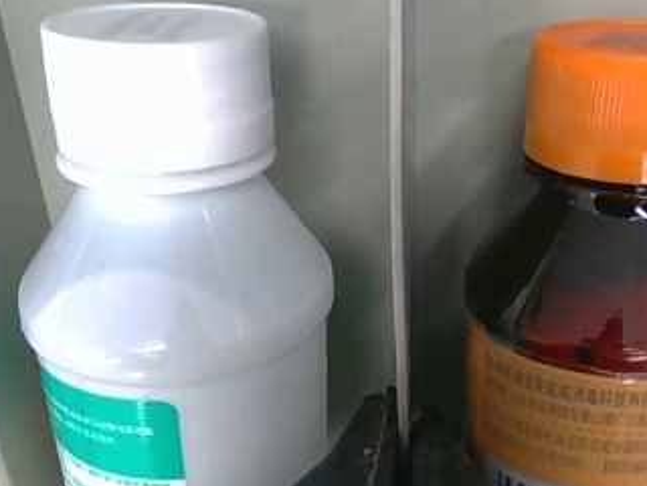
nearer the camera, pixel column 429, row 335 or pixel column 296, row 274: pixel column 296, row 274
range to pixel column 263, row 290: 112 mm
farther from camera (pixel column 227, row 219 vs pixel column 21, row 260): pixel column 21, row 260
